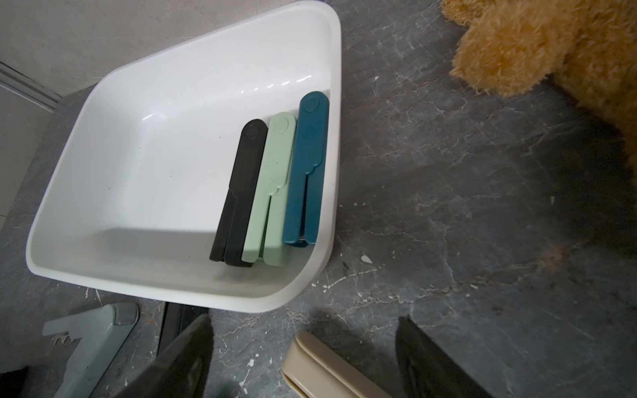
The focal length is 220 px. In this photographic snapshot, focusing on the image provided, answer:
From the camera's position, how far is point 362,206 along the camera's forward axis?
0.20m

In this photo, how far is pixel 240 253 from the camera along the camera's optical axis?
0.650 feet

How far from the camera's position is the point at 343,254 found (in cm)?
19.7

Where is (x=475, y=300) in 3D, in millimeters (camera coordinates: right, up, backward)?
(119, -66, -157)

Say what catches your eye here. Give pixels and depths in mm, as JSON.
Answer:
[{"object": "storage box", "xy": [68, 193], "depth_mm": 271}, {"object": "beige pliers", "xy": [320, 368], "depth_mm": 150}]

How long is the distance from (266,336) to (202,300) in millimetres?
80

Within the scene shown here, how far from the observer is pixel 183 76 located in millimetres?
272

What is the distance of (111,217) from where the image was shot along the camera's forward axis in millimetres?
308

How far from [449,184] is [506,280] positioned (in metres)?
0.07

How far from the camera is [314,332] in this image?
18.6 centimetres

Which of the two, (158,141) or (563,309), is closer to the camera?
(563,309)

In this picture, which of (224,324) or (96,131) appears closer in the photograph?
(224,324)

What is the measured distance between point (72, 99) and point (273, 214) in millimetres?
626

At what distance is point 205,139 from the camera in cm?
29.4

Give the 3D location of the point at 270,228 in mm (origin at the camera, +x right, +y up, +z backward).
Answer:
(-32, -24, -198)

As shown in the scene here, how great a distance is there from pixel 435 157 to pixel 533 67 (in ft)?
0.25

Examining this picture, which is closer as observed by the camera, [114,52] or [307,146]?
[307,146]

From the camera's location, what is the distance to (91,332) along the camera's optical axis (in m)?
0.24
